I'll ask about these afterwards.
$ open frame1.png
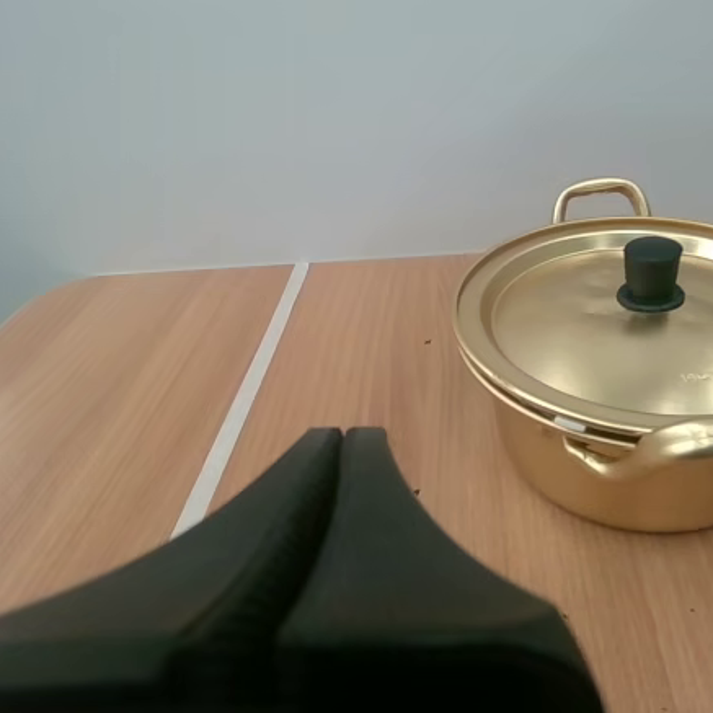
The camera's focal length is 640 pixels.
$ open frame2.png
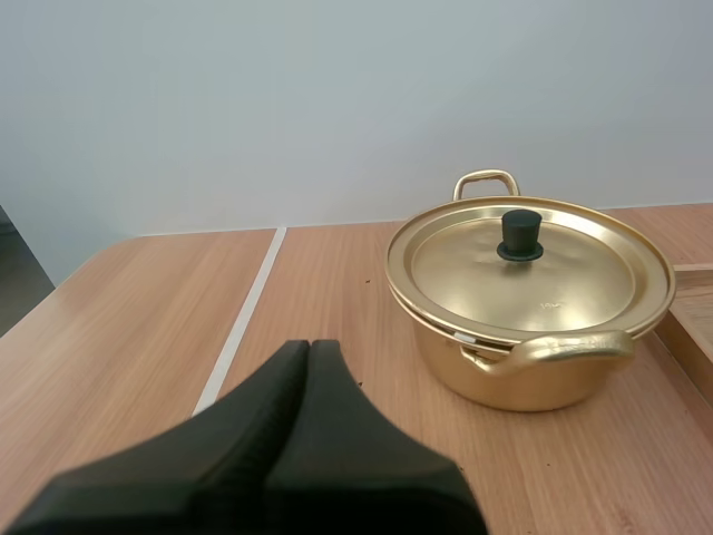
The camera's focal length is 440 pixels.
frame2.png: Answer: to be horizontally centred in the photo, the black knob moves left.
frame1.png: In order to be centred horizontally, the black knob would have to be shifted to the left.
